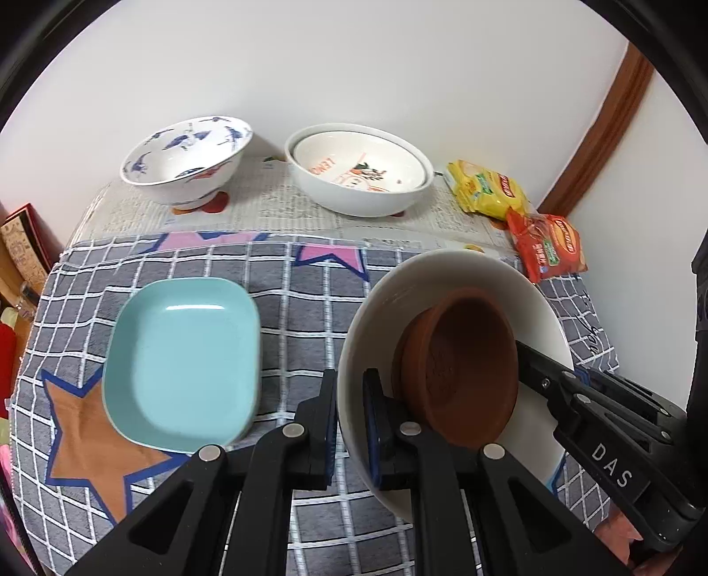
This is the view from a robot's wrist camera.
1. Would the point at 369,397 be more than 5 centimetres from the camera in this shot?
yes
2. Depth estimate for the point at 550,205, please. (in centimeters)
52.1
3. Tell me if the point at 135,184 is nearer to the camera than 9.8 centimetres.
no
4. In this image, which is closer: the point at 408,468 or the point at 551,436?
point at 408,468
